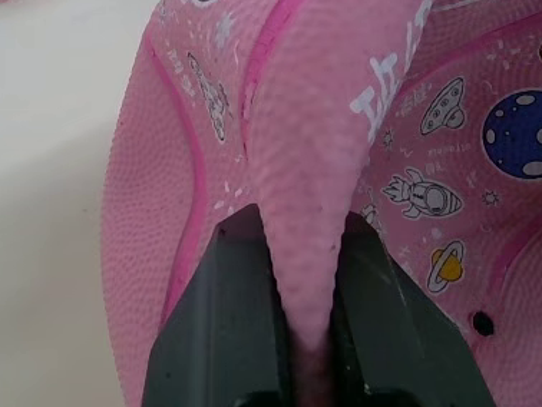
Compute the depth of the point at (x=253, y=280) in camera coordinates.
69 millimetres
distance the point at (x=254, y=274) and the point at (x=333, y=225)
11 millimetres
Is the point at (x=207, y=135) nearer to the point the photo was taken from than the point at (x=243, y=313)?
no
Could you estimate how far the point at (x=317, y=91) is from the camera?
66 millimetres
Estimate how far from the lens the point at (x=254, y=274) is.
70 millimetres
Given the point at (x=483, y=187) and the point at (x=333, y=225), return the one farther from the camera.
the point at (x=483, y=187)
